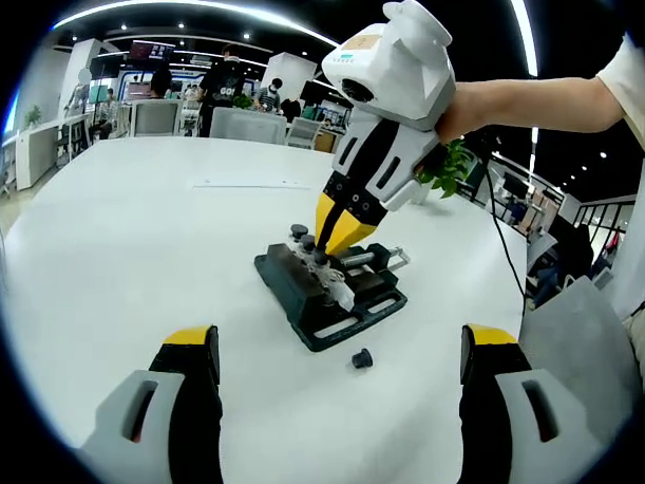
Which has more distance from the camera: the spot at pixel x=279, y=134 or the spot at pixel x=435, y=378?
spot at pixel x=279, y=134
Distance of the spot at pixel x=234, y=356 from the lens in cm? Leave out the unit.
15.8
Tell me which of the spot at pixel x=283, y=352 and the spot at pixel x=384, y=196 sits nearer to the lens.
spot at pixel x=384, y=196
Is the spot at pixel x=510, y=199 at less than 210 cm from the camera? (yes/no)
no
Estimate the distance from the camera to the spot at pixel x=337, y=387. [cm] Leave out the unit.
15.8
